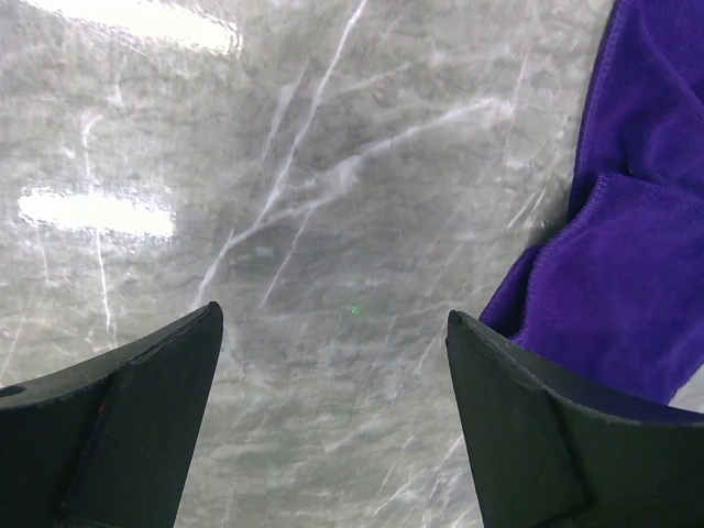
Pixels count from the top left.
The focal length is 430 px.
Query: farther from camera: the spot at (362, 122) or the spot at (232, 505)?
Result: the spot at (232, 505)
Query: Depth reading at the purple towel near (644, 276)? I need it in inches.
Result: 10.8 in
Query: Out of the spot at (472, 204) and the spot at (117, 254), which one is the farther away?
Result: the spot at (472, 204)
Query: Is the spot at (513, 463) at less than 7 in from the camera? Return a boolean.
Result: true
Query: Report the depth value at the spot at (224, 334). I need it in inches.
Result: 8.8 in
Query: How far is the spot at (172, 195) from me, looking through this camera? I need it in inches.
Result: 7.6 in
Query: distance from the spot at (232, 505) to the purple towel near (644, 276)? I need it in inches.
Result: 11.8 in
